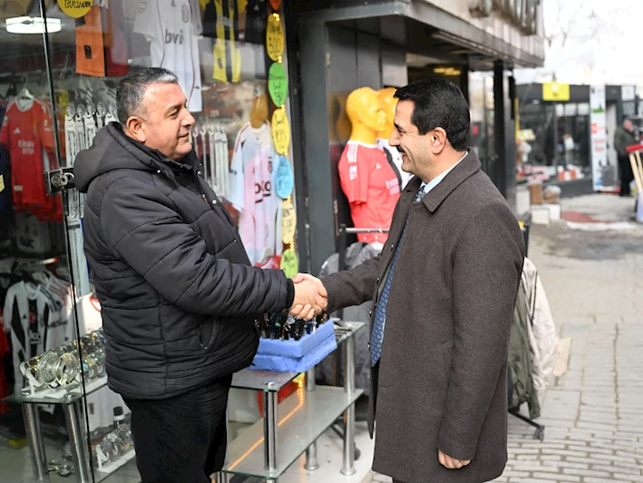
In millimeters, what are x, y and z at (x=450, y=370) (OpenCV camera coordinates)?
(426, 428, 2407)

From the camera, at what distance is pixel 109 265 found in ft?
8.03

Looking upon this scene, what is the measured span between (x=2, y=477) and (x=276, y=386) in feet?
3.88

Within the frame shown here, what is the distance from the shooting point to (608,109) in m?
22.4

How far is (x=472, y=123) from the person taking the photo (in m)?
11.5

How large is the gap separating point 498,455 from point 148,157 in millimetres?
1571

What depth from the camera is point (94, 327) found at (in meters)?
3.46

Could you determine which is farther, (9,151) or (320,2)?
(320,2)

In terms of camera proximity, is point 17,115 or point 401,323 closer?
point 401,323

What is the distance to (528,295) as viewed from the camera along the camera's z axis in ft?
15.6

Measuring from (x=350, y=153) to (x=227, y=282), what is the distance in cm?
319

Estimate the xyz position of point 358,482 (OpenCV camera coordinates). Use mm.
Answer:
(207, 1342, 4057)

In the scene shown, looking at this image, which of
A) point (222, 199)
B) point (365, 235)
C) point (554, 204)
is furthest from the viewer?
point (554, 204)

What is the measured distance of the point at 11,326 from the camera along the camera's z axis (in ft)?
9.94

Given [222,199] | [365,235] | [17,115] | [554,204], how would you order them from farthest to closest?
[554,204]
[365,235]
[222,199]
[17,115]

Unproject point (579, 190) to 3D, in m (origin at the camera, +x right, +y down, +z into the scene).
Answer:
(7.37, -1.46, 20.71)

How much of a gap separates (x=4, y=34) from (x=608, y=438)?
428 centimetres

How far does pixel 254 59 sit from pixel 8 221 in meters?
2.28

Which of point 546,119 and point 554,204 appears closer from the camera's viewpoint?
point 554,204

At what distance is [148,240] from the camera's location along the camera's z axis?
2.31 metres

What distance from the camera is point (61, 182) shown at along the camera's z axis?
3.08m

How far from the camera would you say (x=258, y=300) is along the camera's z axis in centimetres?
252

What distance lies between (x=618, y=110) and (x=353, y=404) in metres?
20.7
